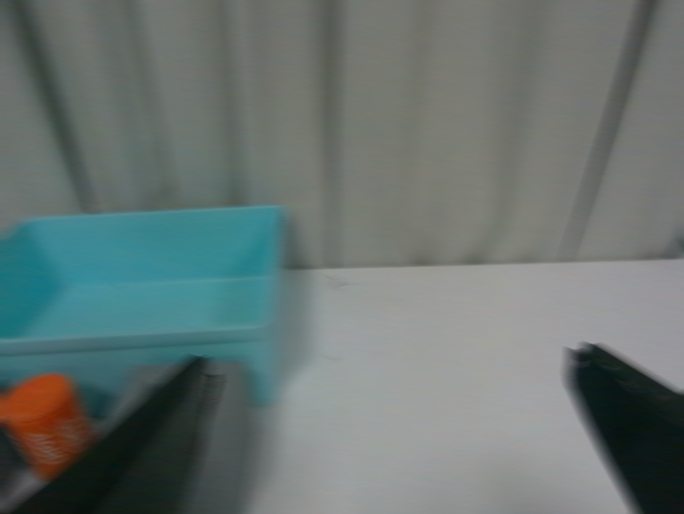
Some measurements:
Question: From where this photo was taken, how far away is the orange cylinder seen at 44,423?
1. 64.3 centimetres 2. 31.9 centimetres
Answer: 2

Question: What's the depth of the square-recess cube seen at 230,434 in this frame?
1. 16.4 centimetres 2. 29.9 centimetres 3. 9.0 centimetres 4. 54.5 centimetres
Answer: 2

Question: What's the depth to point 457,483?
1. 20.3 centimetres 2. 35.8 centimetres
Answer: 2

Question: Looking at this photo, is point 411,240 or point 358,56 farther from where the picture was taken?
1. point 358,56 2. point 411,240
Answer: 2

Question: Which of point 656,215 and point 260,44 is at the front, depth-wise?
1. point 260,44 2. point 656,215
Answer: 1

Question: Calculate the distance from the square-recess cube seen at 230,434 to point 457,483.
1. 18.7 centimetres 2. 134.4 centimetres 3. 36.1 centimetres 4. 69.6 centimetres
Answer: 1

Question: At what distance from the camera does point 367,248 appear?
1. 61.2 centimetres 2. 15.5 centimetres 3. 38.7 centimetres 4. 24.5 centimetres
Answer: 1

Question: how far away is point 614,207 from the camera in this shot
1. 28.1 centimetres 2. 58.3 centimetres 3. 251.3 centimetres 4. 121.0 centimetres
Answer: 2

